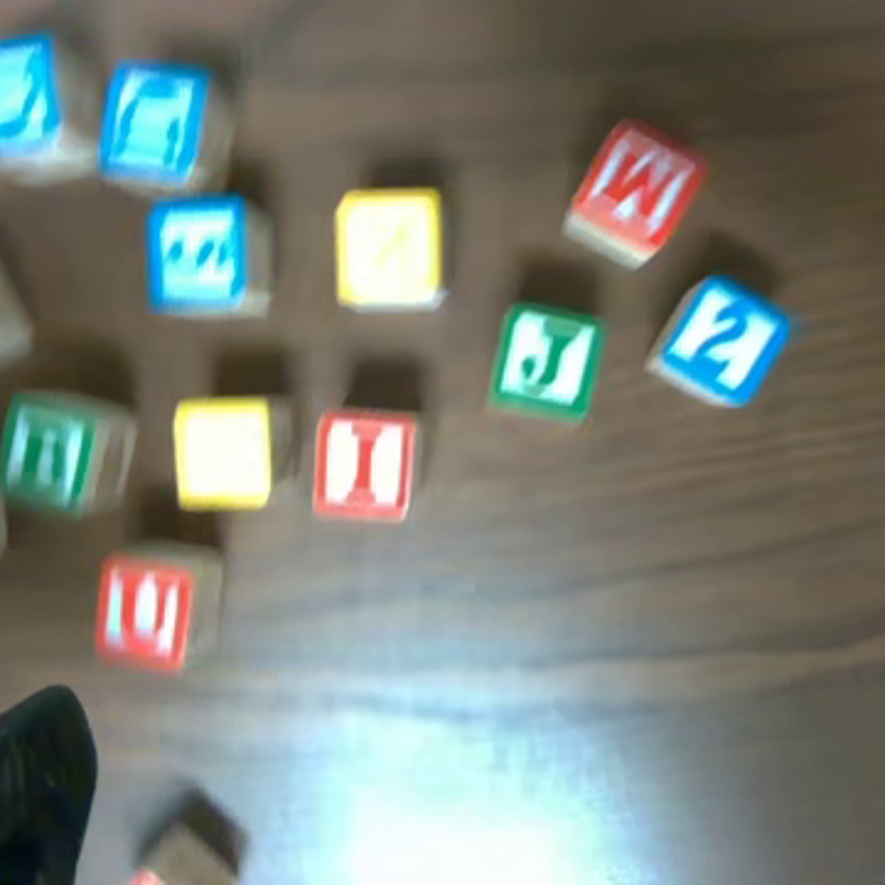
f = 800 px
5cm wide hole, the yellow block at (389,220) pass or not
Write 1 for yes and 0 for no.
1
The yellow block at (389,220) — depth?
24.4cm
